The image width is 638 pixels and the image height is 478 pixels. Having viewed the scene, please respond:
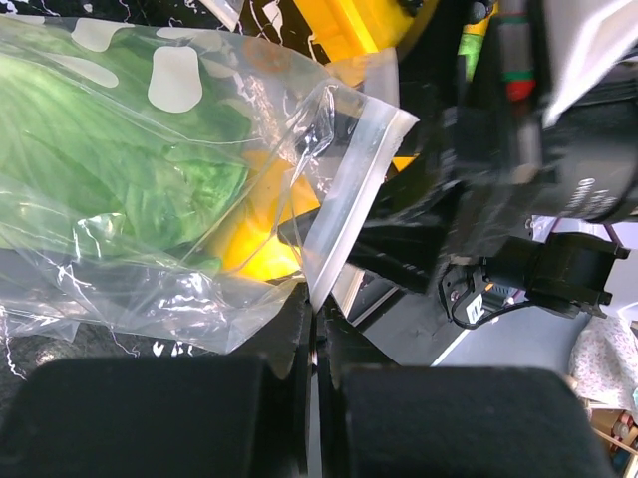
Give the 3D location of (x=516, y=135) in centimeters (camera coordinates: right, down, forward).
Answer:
(5.4, -2.9, 10.5)

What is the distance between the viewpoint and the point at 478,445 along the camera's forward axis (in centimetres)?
2.9

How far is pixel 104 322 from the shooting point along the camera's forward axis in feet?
0.749

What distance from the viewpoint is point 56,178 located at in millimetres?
188

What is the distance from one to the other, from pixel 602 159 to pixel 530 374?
12.9cm

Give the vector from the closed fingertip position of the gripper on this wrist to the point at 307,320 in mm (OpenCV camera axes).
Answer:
(-2, 1, -46)

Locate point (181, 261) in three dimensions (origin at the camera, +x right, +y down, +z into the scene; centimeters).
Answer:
(-7.4, 1.0, 20.7)

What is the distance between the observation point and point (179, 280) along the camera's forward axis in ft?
0.691

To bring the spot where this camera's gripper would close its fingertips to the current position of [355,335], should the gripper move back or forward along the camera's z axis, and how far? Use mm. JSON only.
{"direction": "back", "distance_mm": 56}

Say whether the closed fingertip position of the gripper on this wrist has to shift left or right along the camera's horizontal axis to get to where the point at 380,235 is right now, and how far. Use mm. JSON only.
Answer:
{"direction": "right", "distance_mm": 28}

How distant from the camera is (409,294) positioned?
436 millimetres

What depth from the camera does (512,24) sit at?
11.4 centimetres

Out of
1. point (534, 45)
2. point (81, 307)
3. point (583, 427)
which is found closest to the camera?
point (583, 427)

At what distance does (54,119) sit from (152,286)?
9.4 cm

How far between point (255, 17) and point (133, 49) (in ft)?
0.387

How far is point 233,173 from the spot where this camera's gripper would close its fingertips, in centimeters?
8.2

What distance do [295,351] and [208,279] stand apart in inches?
5.56

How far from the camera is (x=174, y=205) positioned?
19.6 centimetres

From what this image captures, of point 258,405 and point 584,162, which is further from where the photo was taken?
point 584,162

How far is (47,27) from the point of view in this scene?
199mm

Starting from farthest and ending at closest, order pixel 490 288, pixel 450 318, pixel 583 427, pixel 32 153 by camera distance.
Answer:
1. pixel 490 288
2. pixel 450 318
3. pixel 32 153
4. pixel 583 427

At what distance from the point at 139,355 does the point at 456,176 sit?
0.247m

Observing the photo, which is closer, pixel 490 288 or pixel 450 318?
pixel 450 318

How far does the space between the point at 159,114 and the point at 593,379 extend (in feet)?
2.868

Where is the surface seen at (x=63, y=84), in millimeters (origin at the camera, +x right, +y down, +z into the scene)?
(-121, -75, 180)

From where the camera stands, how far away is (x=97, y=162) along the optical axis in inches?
7.38

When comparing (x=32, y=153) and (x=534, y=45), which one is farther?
(x=32, y=153)
